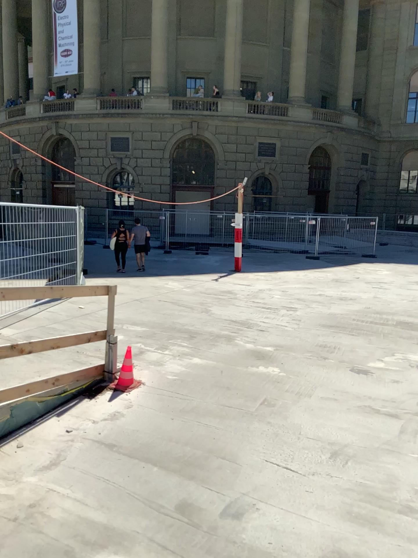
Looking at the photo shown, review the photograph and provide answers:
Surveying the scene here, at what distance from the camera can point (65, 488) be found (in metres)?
3.57

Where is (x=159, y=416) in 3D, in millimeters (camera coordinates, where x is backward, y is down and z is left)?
(-4637, 1392, 511)

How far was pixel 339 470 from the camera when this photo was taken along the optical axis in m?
3.79

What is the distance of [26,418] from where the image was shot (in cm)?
448

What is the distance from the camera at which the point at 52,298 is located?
4.54 metres

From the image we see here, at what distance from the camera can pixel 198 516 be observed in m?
3.22

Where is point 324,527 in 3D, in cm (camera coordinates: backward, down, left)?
(-315, 170, -78)

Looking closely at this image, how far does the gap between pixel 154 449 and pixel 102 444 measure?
503 millimetres

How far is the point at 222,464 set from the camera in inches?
152

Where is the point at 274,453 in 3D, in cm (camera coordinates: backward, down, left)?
(-403, 153, -56)

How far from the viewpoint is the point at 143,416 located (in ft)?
15.3

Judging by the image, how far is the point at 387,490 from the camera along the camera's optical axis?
3.56 meters

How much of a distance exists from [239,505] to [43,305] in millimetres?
2534

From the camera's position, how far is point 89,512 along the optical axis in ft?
10.7
